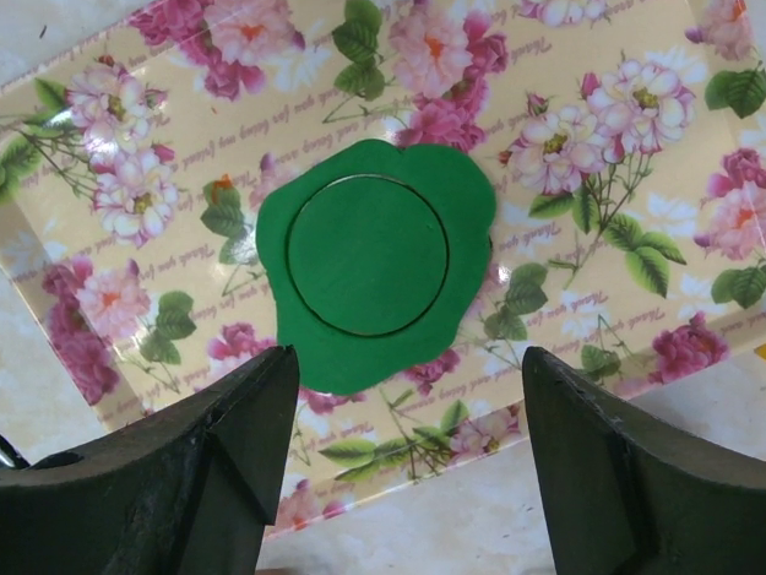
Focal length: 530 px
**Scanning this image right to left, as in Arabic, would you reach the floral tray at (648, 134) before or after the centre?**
before

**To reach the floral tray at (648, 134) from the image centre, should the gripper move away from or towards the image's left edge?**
away from

